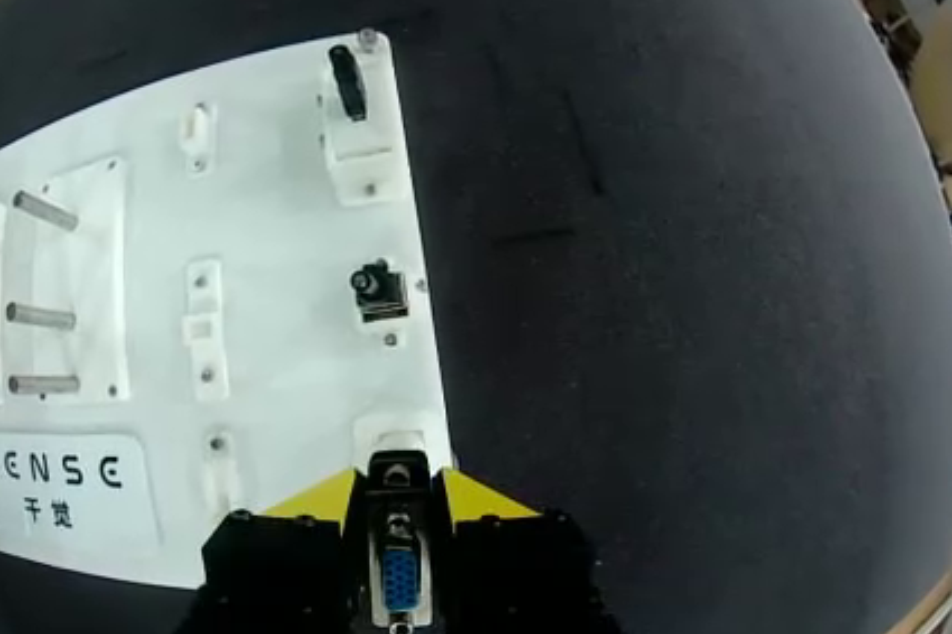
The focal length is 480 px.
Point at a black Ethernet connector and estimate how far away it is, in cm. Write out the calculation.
Location: (381, 287)
Opposite edges: (374, 262), (383, 319)
Size in the image = √((383 − 374)² + (319 − 262)²) = 58 px
Actual size ≈ 2.1 cm
Distance from the camera = focal length × actual size / size in the image = 480 × 2.1 / 58 = 17.4 cm
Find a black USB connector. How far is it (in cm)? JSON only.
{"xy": [339, 79], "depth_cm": 15.3}
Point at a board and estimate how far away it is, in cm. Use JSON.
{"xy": [292, 229], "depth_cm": 19.2}
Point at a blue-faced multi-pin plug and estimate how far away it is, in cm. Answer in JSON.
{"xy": [397, 574], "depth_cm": 9.7}
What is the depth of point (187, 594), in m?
0.174
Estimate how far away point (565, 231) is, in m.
0.199
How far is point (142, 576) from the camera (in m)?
0.171
